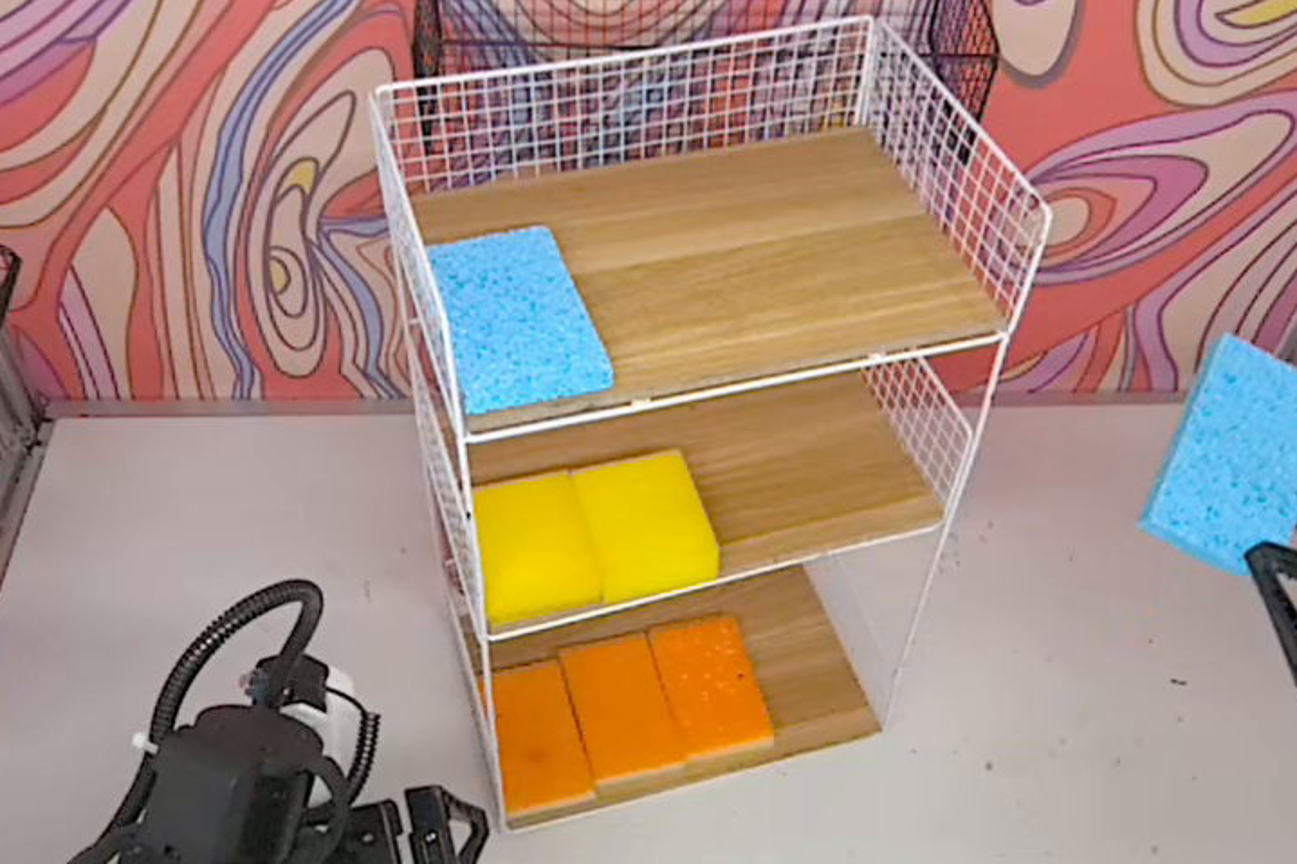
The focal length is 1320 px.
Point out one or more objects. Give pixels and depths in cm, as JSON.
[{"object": "orange sponge", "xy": [709, 673], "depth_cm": 101.0}, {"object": "orange sponge with pale back", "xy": [547, 769], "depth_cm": 96.2}, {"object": "yellow sponge", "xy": [644, 518], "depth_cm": 79.4}, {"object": "yellow sponge near shelf", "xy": [536, 556], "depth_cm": 77.9}]
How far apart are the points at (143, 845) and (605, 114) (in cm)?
47.3
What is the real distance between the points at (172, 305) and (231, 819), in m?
0.757
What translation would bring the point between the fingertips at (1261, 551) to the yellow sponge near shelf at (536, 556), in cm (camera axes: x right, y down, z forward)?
-39.9, 0.4, 5.5
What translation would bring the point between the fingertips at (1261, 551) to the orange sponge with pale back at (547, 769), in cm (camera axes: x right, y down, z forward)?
-40.0, 16.2, 23.8
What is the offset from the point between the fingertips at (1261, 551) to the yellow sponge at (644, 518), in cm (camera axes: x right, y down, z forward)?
-33.5, -1.9, 7.1
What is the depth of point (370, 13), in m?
0.988
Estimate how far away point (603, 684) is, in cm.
101.1
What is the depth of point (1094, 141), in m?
1.082
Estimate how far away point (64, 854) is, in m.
0.559
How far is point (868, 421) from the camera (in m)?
0.882
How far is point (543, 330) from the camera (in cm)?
67.0
